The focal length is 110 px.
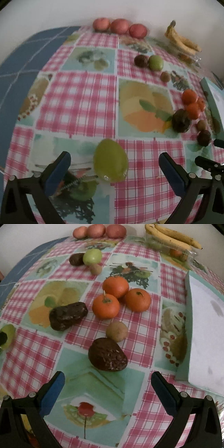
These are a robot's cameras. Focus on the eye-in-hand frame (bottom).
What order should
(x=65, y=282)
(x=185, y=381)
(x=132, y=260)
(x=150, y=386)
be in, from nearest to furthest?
1. (x=185, y=381)
2. (x=150, y=386)
3. (x=65, y=282)
4. (x=132, y=260)

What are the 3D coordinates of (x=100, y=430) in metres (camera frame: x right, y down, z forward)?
(-0.013, 0.122, 0.096)

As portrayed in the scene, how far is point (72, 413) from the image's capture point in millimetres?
103

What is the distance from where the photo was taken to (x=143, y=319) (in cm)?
15.2

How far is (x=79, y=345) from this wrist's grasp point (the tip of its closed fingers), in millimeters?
52

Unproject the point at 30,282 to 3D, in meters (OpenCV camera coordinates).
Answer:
(-0.223, -0.155, 0.200)

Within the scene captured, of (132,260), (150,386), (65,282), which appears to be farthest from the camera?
(132,260)

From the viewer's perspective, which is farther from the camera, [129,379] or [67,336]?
[67,336]

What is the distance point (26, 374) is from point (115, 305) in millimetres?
174

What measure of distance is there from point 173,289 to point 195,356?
13.6 cm

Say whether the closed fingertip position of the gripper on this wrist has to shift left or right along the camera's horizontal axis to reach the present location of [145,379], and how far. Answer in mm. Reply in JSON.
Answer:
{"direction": "right", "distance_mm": 49}

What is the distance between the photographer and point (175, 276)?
18.9 cm

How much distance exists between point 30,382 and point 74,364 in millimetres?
84

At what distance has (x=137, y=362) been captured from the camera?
13.0 cm

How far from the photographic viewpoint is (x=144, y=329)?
0.15 m

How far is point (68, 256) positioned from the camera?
0.747ft

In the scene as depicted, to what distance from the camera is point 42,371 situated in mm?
124

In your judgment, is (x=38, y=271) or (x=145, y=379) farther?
(x=38, y=271)

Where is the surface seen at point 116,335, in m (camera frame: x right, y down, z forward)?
(0.005, -0.001, 0.122)

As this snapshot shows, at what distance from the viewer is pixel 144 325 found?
14.8cm

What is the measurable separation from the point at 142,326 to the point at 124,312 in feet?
0.11

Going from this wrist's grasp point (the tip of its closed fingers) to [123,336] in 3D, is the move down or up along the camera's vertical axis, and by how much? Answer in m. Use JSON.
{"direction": "up", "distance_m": 0.043}

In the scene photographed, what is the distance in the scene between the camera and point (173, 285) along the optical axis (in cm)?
18.0

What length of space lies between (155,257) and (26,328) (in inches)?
13.77

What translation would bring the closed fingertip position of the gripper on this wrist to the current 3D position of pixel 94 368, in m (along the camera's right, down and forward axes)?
(-0.017, -0.004, 0.001)

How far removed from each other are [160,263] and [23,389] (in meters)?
0.39

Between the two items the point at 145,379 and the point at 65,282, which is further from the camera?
the point at 65,282
